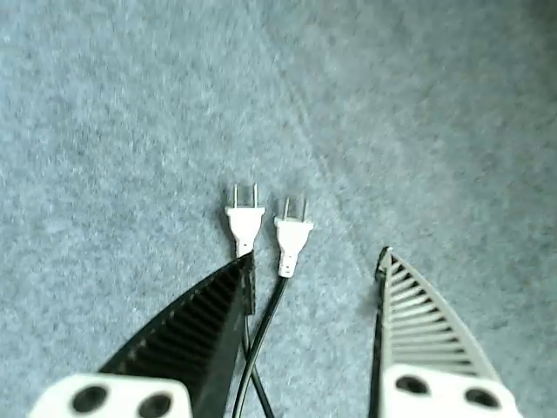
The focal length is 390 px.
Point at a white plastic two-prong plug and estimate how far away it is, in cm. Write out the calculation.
Location: (244, 218)
Edges: (229, 222), (263, 214)
Size in the image = sqrt((263 - 229)^2 + (222 - 214)^2) = 35 px
Physical size ≈ 2.2 cm
Depth = focal length * physical size / size in the image = 390 * 2.2 / 35 = 24.5 cm
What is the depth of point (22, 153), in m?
0.23
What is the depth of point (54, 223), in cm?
24.0
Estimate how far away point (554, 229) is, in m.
0.28
